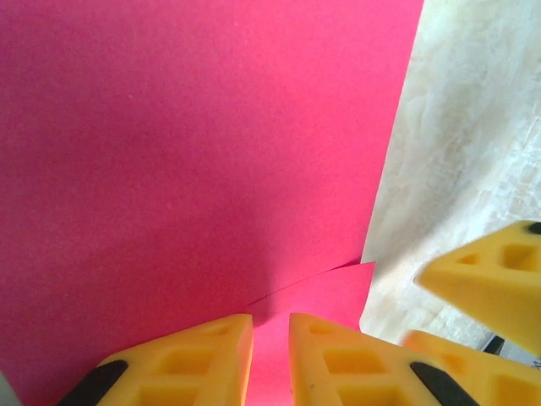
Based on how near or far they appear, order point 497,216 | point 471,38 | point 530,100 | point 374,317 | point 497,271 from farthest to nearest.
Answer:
point 497,216 > point 530,100 > point 374,317 > point 471,38 > point 497,271

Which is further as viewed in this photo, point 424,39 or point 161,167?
point 424,39

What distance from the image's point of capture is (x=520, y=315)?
3.83 inches

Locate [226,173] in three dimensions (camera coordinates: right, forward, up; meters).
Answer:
(-0.008, 0.069, 0.007)

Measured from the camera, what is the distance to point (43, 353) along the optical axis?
5.9 cm

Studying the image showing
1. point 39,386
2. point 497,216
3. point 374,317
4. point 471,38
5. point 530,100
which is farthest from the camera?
point 497,216

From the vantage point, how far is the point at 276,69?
0.068 m

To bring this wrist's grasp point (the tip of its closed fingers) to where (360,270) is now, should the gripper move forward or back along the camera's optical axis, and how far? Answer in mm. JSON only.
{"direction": "forward", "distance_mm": 28}

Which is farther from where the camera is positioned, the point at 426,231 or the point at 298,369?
the point at 426,231

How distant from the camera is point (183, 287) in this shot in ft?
0.237

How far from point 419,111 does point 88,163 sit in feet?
0.341

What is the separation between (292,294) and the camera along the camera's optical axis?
0.099 m

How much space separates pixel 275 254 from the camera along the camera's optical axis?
0.288 ft

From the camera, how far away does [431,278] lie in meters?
0.103

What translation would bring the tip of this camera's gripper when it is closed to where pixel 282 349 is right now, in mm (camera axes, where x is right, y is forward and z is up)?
(5, 11, -11)

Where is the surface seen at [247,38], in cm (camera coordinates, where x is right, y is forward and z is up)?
(-0.3, 6.2, 3.1)

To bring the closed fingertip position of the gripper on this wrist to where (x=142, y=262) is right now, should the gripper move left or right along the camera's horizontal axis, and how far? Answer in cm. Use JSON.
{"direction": "left", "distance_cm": 2.5}

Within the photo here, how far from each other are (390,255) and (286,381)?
0.210 ft

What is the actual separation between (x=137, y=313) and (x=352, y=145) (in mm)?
69

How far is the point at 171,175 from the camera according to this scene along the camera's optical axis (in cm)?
6.2

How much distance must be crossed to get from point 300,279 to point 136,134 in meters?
0.064

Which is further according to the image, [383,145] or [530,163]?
[530,163]

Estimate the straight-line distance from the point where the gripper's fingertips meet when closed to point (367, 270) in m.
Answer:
0.050

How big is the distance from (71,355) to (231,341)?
3.1cm

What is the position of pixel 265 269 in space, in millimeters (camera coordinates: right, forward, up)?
(0, 87, -17)

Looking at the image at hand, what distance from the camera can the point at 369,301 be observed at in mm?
140

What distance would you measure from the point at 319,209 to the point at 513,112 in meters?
0.151
